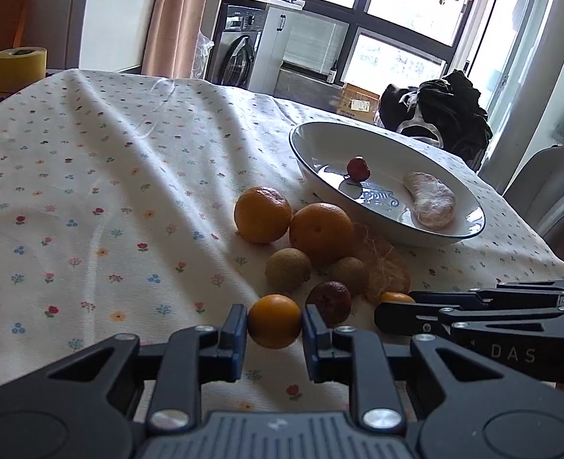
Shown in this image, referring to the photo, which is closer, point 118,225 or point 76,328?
point 76,328

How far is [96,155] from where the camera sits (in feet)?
0.928

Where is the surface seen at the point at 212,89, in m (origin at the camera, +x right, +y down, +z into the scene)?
(-0.101, -0.203, 0.493)

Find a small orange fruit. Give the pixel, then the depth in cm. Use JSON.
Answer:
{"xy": [274, 320], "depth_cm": 13.6}

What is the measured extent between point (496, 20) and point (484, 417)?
2.381 metres

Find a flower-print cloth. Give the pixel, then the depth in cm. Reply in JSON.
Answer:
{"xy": [84, 204], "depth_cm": 22.8}

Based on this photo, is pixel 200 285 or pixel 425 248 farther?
pixel 425 248

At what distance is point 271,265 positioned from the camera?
215 millimetres

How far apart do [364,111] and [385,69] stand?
56.1 centimetres

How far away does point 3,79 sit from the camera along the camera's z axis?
35.0cm

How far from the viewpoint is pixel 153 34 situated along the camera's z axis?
1057mm

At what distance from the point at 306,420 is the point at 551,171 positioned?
1.384m

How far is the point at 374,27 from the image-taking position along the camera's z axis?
2.464 m

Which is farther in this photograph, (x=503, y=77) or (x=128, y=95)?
(x=503, y=77)

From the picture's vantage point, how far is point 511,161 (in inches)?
47.43

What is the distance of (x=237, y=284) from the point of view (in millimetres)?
203

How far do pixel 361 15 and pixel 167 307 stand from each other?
115.05 inches

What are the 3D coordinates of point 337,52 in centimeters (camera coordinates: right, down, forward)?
(46.0, -144.0, 268.6)

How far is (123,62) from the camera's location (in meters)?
1.012
